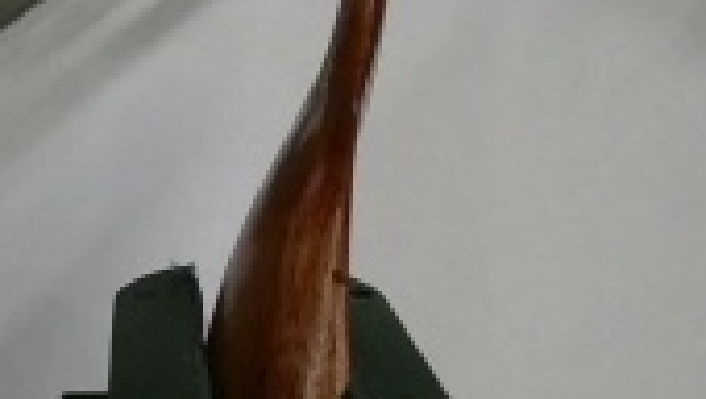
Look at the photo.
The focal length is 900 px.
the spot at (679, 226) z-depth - 9.9 inches
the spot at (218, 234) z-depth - 7.8 inches
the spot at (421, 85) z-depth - 9.9 inches
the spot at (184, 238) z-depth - 7.7 inches
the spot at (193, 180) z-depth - 8.1 inches
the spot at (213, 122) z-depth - 8.6 inches
